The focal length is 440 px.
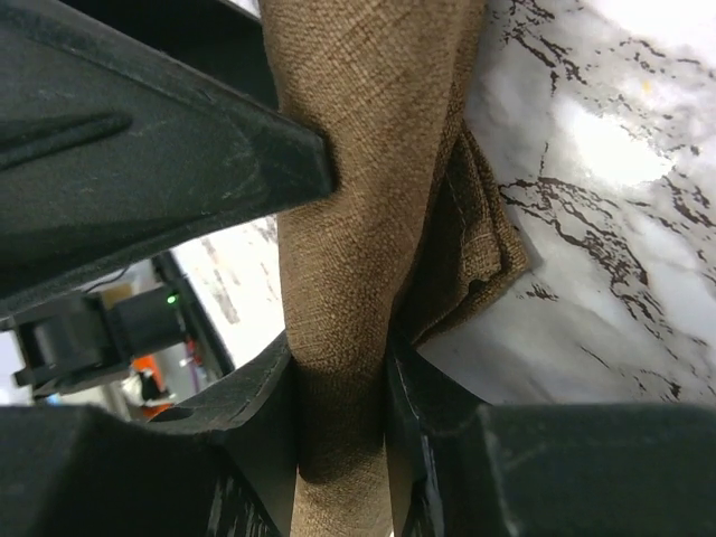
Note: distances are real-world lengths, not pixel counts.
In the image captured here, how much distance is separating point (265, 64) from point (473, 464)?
0.129 meters

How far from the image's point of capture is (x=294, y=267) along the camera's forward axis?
0.102m

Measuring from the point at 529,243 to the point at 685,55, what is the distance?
0.044 meters

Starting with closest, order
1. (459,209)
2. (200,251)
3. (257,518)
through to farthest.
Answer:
(257,518) < (459,209) < (200,251)

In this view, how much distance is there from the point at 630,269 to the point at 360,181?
0.054 m

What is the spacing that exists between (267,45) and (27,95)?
41 mm

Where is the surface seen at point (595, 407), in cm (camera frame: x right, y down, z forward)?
(1.8, 1.1, 3.4)

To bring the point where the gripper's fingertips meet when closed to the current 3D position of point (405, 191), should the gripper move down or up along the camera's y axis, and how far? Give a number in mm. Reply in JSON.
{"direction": "up", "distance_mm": 35}

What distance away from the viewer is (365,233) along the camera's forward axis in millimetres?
91

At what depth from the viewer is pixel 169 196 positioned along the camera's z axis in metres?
0.079

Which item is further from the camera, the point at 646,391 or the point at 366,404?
the point at 366,404

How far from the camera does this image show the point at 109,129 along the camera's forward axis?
2.81 inches

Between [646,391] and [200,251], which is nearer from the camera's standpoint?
[646,391]

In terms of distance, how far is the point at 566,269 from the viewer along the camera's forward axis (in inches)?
3.71

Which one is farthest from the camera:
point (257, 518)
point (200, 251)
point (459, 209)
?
point (200, 251)

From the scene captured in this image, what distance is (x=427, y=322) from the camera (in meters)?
0.123

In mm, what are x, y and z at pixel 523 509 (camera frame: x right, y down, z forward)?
(11, 16, 30)

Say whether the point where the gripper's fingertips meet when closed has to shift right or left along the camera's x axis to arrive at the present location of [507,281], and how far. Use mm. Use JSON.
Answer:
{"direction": "right", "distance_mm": 41}

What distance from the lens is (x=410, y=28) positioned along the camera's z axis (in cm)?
7.2

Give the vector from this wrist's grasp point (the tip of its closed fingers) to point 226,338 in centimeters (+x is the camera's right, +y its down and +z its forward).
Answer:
(-10.8, 3.7, 22.2)

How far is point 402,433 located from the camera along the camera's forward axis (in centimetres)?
7.3

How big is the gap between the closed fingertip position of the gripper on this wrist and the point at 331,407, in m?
0.042

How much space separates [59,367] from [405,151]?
0.391 metres

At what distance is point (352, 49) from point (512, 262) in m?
0.058

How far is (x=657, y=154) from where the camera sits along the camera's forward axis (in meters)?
0.074

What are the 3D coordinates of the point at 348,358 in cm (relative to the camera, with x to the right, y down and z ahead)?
(-0.3, 2.1, 10.4)

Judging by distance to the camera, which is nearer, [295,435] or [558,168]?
[558,168]
